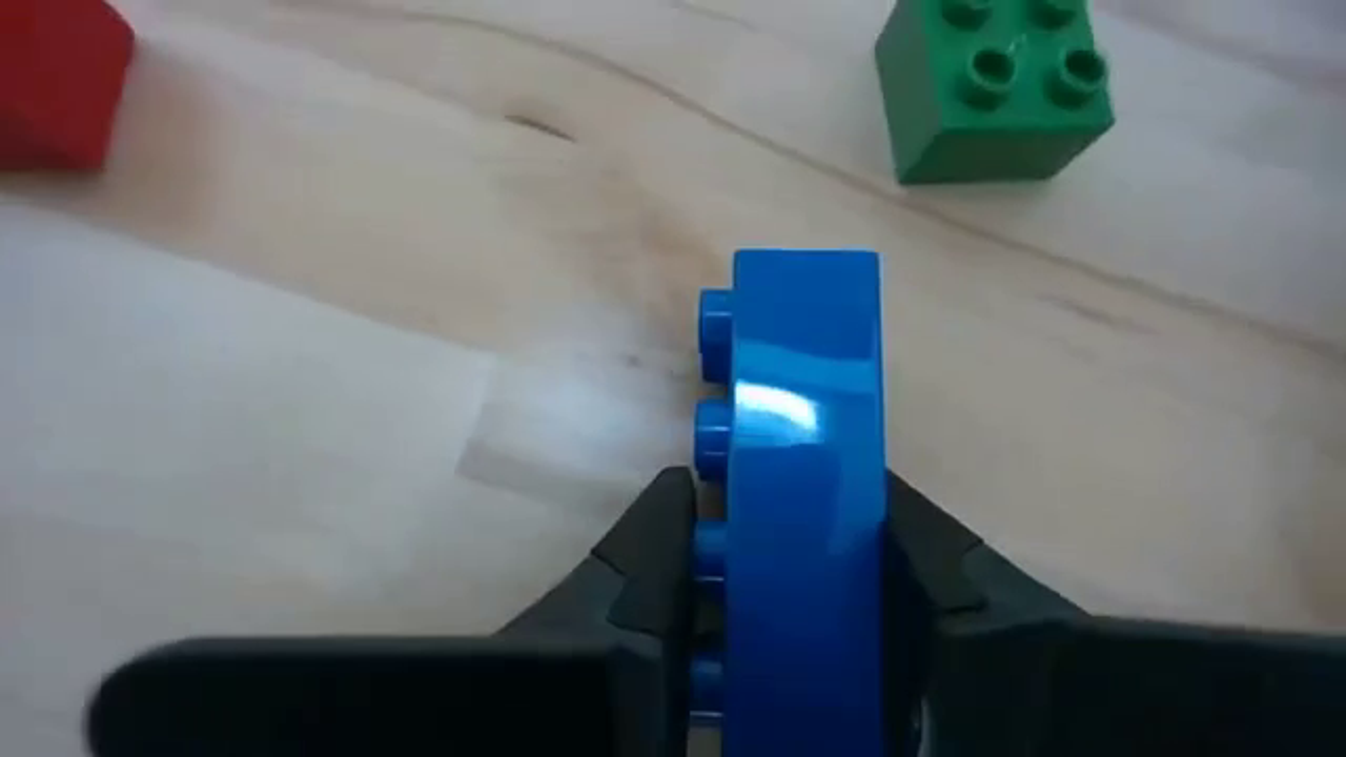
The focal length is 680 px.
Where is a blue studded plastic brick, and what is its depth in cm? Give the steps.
Location: (791, 333)
Opposite edges: (728, 503), (884, 503)
Size in the image = 884 - 728 = 156 px
Real size ~ 2.0 cm
Depth = focal length * real size / size in the image = 680 * 2.0 / 156 = 8.7 cm
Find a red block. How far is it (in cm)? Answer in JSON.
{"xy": [68, 41], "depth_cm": 11.0}
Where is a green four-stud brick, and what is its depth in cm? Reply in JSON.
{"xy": [993, 70], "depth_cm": 11.6}
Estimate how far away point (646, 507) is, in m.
0.088
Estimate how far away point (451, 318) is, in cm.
11.8
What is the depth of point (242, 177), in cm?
12.0
